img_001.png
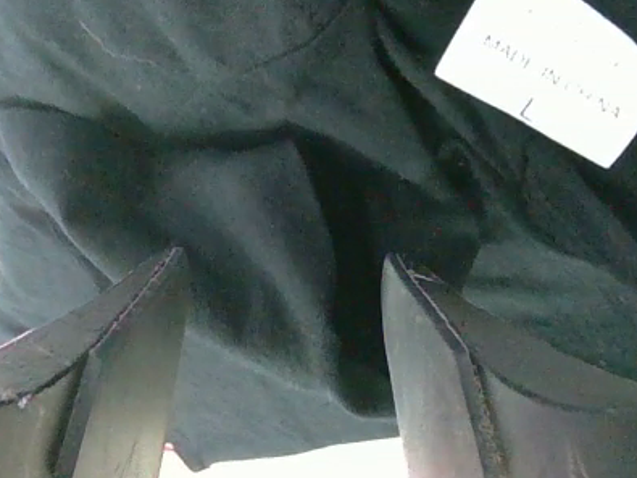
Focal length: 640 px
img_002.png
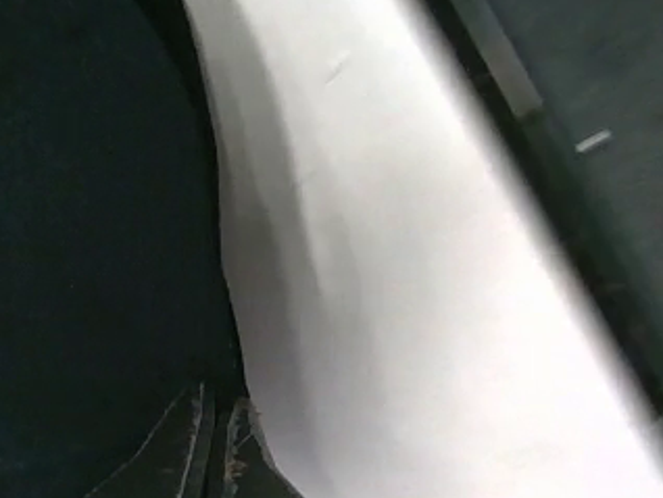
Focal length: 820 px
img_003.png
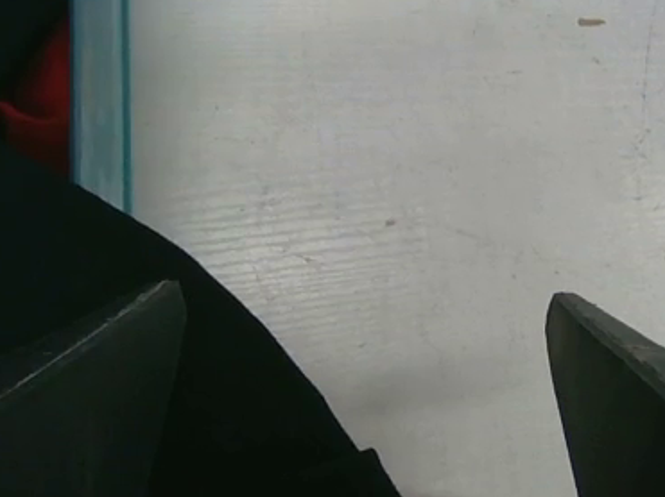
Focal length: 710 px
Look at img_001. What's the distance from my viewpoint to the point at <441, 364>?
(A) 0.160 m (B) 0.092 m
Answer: (B)
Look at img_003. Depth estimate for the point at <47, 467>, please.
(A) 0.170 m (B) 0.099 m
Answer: (B)
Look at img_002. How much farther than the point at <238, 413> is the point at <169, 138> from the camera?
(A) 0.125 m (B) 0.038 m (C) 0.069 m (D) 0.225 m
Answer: (B)
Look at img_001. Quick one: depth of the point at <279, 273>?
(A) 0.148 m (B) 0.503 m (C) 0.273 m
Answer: (A)
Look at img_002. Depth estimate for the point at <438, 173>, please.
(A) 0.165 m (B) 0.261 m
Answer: (A)
